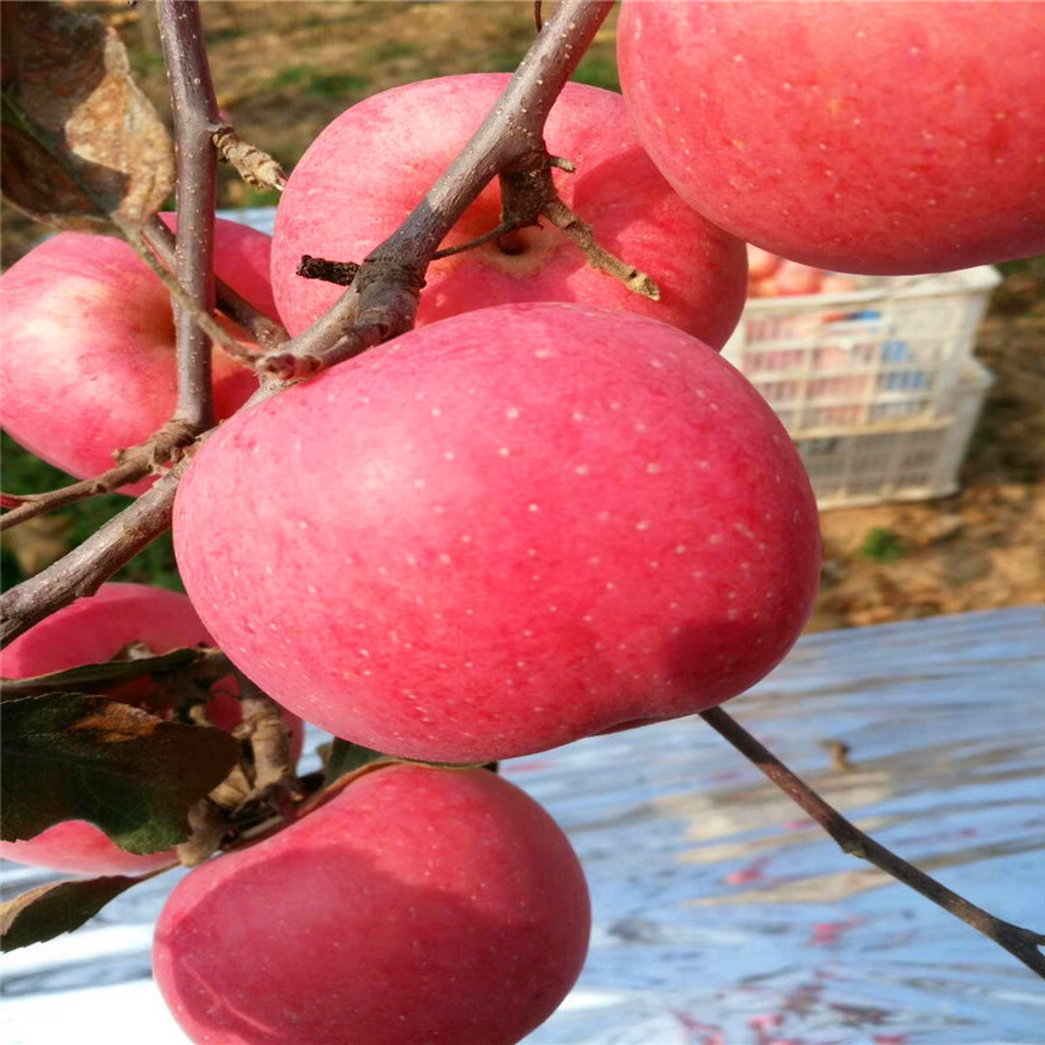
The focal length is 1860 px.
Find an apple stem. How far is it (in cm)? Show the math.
Location: (600, 251)
Edges: (545, 204), (657, 301)
Apparent span = √((657 − 545)² + (301 − 204)²) = 148 px
True span ≈ 2.2 cm
Distance = focal length × true span ÷ apparent span = 1860 × 2.2 ÷ 148 = 27.6 cm
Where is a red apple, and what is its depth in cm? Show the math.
Location: (503, 533)
Edges: (179, 559), (811, 512)
Apparent span = √((811 − 179)² + (559 − 512)²) = 634 px
True span ≈ 8.6 cm
Distance = focal length × true span ÷ apparent span = 1860 × 8.6 ÷ 634 = 25.2 cm
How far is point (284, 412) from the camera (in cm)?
25.7
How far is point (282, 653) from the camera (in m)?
0.259
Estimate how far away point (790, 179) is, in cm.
26.3
